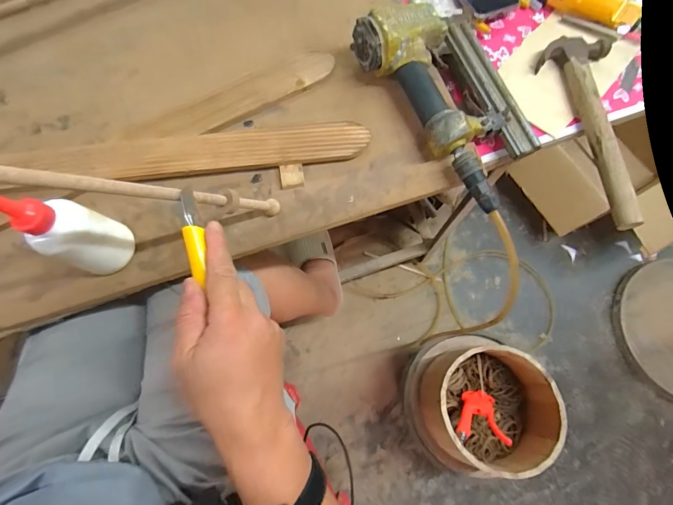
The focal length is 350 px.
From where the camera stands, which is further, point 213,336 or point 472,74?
point 472,74

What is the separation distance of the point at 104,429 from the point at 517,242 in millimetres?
1080

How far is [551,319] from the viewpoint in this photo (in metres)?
1.00

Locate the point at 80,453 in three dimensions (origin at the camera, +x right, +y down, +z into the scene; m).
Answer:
(-0.274, 0.215, 0.377)

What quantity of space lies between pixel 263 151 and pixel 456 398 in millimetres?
608

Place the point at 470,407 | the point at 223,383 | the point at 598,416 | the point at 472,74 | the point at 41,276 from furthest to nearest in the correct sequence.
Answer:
the point at 598,416 > the point at 470,407 > the point at 472,74 > the point at 41,276 > the point at 223,383

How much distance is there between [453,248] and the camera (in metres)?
1.06

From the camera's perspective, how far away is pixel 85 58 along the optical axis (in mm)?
487

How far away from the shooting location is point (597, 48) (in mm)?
472

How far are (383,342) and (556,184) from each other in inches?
25.28

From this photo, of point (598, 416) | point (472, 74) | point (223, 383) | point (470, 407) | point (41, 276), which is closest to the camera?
point (223, 383)

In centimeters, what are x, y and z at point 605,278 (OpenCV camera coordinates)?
(77.5, 7.4, 101.6)

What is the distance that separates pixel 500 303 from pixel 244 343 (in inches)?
37.10

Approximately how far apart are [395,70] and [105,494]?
1.790 feet

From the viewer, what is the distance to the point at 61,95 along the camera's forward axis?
0.47 m

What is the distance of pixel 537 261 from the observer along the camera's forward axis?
3.437 feet

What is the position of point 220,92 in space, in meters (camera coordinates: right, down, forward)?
(-0.151, -0.208, 0.458)

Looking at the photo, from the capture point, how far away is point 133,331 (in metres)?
0.49

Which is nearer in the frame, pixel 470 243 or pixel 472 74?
pixel 472 74

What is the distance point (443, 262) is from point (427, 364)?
37.4 centimetres

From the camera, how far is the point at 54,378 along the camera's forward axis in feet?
1.41

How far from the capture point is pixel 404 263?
3.463 feet
